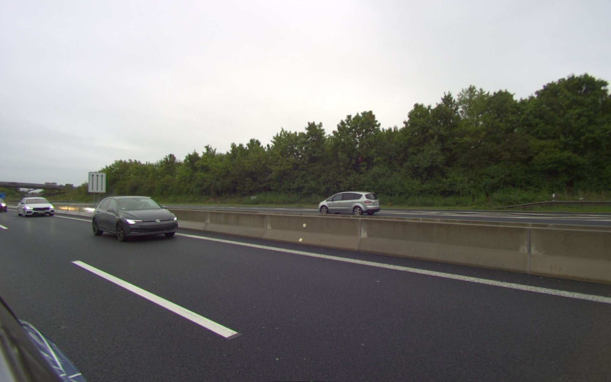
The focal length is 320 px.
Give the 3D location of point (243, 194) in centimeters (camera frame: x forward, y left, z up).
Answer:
(5246, 945, -68)

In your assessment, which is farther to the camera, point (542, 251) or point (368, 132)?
point (368, 132)

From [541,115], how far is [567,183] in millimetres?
6722

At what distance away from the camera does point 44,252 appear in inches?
341

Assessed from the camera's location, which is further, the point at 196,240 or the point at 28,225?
the point at 28,225

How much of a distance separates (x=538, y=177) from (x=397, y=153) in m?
15.8

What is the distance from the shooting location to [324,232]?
343 inches

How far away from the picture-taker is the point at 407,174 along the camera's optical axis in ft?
122

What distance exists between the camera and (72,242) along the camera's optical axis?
1056cm

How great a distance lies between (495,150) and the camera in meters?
31.7

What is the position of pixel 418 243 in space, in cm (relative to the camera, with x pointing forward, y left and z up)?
(699, -260, -114)

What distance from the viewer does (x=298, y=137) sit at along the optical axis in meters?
50.9

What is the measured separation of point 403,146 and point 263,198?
71.0ft

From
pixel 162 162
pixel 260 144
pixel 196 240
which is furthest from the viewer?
pixel 162 162

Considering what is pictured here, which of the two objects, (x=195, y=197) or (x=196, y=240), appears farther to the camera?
(x=195, y=197)

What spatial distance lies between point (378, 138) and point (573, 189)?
67.2ft

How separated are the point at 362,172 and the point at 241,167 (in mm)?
20795

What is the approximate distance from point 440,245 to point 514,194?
1149 inches

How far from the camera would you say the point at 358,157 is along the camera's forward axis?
43.1 metres

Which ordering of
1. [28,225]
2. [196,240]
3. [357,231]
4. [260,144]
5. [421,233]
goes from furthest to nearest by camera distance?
[260,144] > [28,225] > [196,240] > [357,231] > [421,233]

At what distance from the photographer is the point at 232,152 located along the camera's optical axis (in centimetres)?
5905

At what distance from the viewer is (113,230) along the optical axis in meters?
10.7

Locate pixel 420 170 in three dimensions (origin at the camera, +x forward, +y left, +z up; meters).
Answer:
(36.83, -13.91, 2.23)
